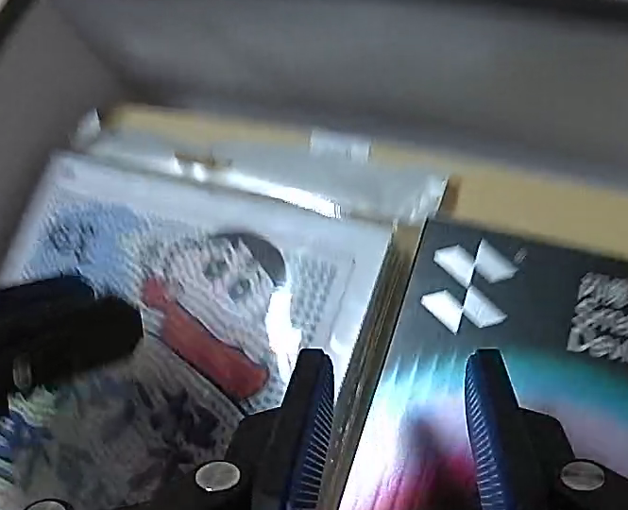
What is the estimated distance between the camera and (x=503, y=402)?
0.320 feet

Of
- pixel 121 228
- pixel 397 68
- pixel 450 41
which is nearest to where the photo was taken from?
pixel 450 41

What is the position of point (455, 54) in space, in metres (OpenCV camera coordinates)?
(0.043, -0.063, 0.171)

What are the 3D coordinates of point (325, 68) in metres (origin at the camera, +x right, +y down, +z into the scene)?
(0.003, -0.068, 0.205)

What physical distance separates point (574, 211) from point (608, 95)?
0.044m

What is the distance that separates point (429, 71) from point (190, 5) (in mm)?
91

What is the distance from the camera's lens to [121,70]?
264mm

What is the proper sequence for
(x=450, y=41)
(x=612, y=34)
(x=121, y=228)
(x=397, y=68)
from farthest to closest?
(x=121, y=228)
(x=397, y=68)
(x=450, y=41)
(x=612, y=34)

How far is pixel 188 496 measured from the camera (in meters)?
0.077

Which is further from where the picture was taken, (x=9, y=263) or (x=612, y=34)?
(x=9, y=263)

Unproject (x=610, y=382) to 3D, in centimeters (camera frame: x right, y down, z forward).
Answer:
(8.3, 3.8, 14.8)

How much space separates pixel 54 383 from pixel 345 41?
0.451 feet

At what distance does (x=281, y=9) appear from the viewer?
7.15 inches

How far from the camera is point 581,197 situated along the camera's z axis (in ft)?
0.614

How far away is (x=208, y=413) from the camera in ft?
0.604

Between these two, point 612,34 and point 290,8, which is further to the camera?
point 290,8

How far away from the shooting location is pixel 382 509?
0.156 meters

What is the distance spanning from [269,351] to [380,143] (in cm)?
9.1

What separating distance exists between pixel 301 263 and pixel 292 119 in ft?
0.257

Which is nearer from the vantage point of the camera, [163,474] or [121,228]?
[163,474]

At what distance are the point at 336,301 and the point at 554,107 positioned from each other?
0.314ft

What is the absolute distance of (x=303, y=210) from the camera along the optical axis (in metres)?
0.199

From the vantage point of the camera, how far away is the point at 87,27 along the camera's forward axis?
236 millimetres
